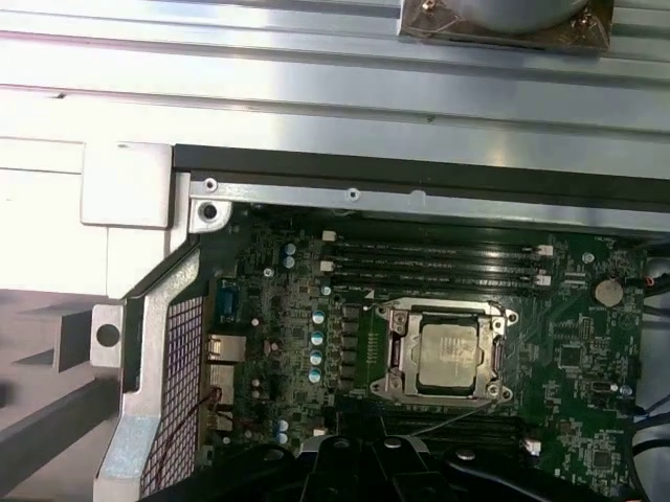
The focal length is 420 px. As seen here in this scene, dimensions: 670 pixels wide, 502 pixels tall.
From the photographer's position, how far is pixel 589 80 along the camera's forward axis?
12.76 inches

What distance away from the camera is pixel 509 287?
29.7cm

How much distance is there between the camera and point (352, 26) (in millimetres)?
321

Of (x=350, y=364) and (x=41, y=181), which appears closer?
(x=41, y=181)

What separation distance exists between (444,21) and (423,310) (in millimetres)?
219

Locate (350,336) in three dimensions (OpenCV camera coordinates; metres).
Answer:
(0.011, 0.057, 0.294)

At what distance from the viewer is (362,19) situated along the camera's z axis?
321 mm

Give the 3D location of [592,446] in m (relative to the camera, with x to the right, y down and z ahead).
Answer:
(0.190, 0.141, 0.303)

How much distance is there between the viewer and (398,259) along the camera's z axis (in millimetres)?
297

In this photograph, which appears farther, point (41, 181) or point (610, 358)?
point (610, 358)

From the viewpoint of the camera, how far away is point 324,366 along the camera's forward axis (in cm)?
29.8

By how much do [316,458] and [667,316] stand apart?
1.099ft

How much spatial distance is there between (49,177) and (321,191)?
99mm

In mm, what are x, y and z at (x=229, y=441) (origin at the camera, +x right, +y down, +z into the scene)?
(-74, 130, 289)

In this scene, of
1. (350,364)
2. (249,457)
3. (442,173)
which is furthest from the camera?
(350,364)

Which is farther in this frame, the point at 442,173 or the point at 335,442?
the point at 442,173

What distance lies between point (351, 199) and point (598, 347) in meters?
0.26

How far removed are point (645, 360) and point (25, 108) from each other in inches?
19.86

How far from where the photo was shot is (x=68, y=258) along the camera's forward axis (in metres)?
0.15

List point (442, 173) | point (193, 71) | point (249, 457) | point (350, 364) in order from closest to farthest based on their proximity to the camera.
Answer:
point (249, 457)
point (442, 173)
point (350, 364)
point (193, 71)

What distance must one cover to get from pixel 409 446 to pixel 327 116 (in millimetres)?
265

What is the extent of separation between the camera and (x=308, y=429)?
0.977ft

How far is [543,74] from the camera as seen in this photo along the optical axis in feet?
1.06
